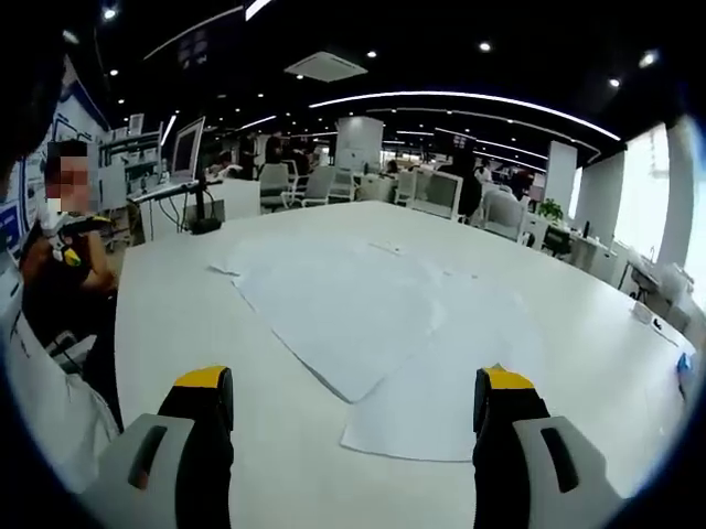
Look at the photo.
Q: Compare the depth of the point at (x=313, y=341) and the point at (x=516, y=246). Which is farther?
(a) the point at (x=313, y=341)
(b) the point at (x=516, y=246)
A: (b) the point at (x=516, y=246)
Q: Need depth of the point at (x=543, y=245) from the camera.
(a) 2456 mm
(b) 466 mm
(c) 811 mm
(d) 1411 mm
A: (a) 2456 mm
Q: Depth to the point at (x=397, y=233), please.
(a) 177 mm
(b) 351 mm
(c) 1383 mm
(d) 697 mm
A: (d) 697 mm
Q: How far does the camera sit from the point at (x=196, y=155)?
(a) 620 mm
(b) 211 mm
(c) 432 mm
(d) 302 mm
A: (a) 620 mm
